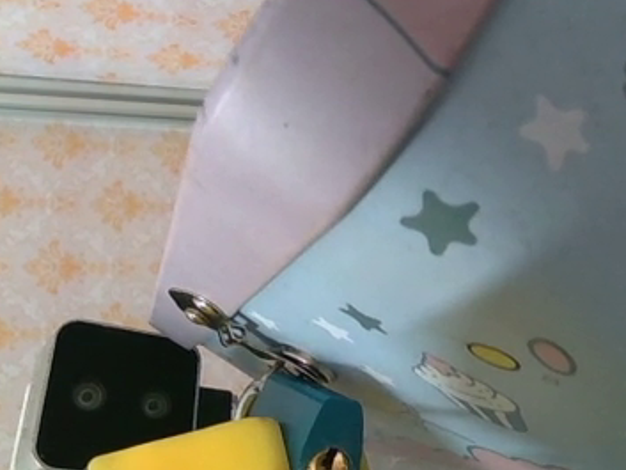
How far does the spot at pixel (64, 86) lie from the point of view of this shot? I need it in inches. Digits only. 31
How far does the spot at pixel (15, 18) lie from the point of view of this shot? I need it in inches. Digits only. 28
How far does the spot at pixel (293, 453) lie from the point of view of this shot? I need it in inches. Digits only. 4
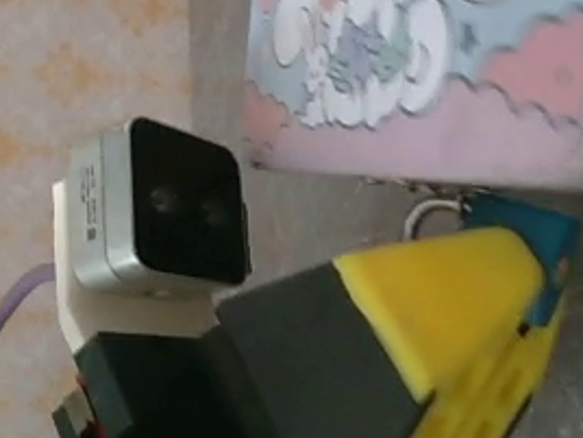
How far does the spot at pixel (107, 367) lie from the point of view of this shot? I need it in inches. Digits only. 7
How far does the spot at pixel (31, 327) lie from the point of view of this shot? I need it in inches. Digits only. 30
How far does the spot at pixel (294, 155) lie from the point of view of this shot? I need it in inches. Digits only. 8
